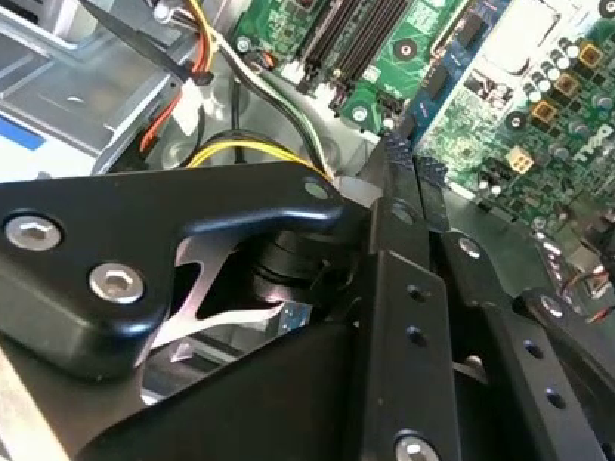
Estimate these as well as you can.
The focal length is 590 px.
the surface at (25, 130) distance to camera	18.0 centimetres
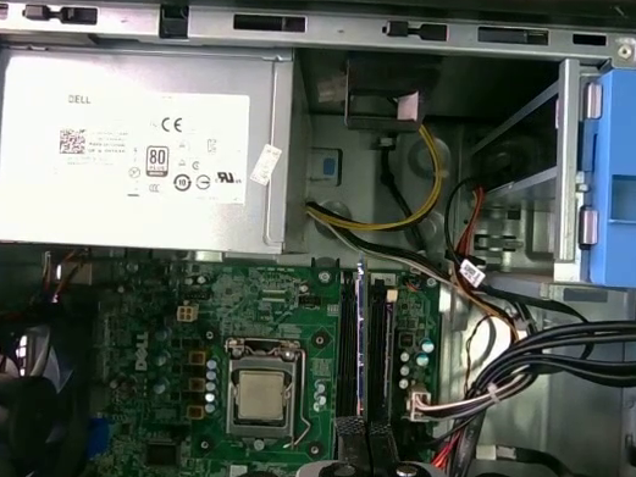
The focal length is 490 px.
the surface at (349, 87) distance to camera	19.4 centimetres
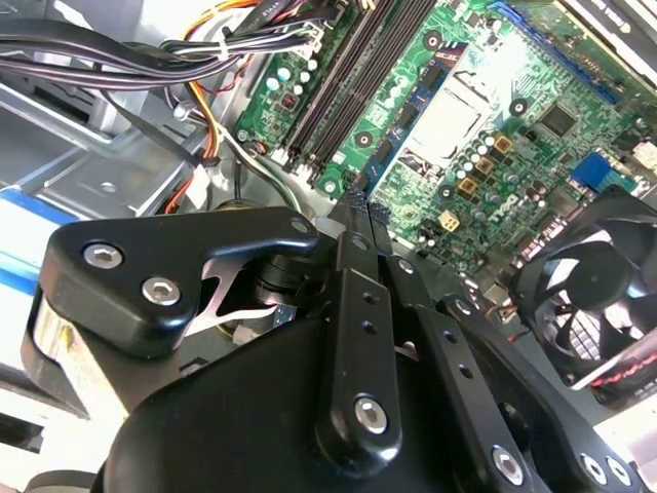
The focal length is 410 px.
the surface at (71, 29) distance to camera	16.0 centimetres
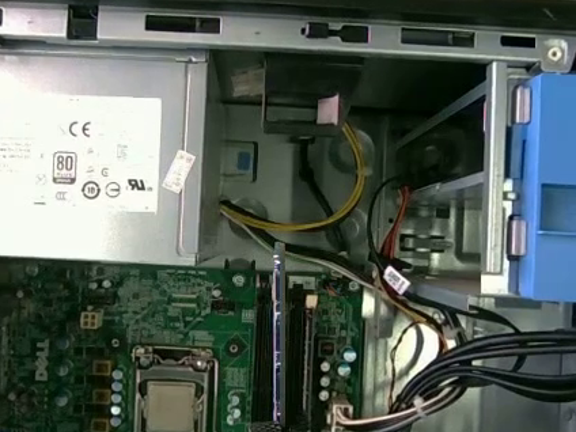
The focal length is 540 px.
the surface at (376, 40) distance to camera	19.8 centimetres
